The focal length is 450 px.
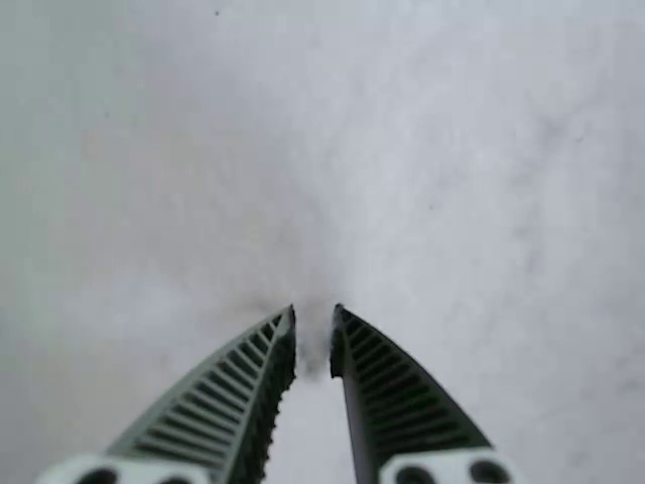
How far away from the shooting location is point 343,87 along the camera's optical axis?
0.114 m

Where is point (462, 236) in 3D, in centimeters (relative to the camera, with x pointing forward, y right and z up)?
(12.2, 3.7, 0.2)

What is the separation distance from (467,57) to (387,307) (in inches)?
2.64

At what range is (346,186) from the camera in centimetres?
11.9

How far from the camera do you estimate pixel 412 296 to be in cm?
12.6

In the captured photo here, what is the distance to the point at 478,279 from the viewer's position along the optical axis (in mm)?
125

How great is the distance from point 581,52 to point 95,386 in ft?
0.520

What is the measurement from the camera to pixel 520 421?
134mm

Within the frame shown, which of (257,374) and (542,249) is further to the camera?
(542,249)

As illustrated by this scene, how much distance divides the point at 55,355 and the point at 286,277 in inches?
2.80

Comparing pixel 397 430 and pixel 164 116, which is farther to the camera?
pixel 164 116

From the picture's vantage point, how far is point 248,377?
9.7 cm

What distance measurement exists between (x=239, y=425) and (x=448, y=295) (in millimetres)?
67

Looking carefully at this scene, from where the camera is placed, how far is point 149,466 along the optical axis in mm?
73

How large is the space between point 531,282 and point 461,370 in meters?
0.032

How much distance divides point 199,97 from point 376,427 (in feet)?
0.287

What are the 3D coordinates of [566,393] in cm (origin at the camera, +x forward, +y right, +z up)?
(13.2, 7.1, -4.4)

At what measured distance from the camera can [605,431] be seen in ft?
0.441

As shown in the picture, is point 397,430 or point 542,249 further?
point 542,249

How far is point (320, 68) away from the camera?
0.113 m

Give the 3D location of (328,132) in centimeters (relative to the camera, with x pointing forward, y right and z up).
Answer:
(11.7, 0.1, 2.8)
